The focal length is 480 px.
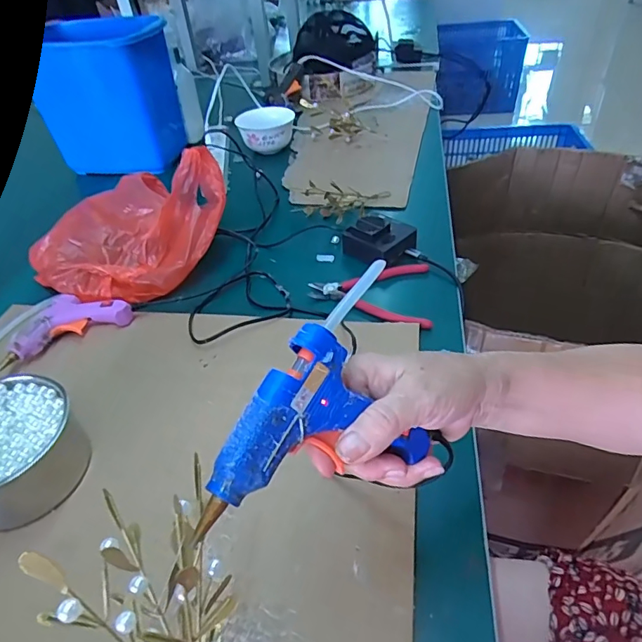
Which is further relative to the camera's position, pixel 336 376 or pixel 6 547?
pixel 6 547

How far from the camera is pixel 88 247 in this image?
2.057 ft

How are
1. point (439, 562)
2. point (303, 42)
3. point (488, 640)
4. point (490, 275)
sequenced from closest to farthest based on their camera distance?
point (488, 640) < point (439, 562) < point (490, 275) < point (303, 42)

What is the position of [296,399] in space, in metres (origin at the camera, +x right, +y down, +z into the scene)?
(-0.013, 0.041, 0.249)

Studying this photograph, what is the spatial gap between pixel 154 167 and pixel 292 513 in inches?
30.09

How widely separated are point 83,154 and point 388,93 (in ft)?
2.254

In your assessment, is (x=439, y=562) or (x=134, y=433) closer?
(x=439, y=562)

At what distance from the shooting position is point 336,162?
38.36 inches

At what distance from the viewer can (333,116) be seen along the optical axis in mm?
960

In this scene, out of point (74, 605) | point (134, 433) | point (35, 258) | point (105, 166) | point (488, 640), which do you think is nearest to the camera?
point (74, 605)

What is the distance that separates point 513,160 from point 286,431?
85.4 centimetres

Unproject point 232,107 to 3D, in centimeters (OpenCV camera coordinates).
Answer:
(-21.6, -51.9, 116.2)

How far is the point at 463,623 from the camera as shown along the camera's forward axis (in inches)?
12.93

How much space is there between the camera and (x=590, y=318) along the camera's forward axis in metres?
1.017

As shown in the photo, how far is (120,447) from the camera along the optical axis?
0.446 meters

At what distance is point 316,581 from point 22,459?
9.80 inches

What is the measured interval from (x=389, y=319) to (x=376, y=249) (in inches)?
4.31

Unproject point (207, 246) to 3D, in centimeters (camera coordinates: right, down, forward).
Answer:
(-14.9, -9.8, 63.0)

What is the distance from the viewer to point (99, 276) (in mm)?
604

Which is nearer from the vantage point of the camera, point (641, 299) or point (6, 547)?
point (6, 547)

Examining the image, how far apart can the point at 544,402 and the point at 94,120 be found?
90.8cm

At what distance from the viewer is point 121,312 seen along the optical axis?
0.563 metres

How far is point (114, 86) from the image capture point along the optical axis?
0.833m
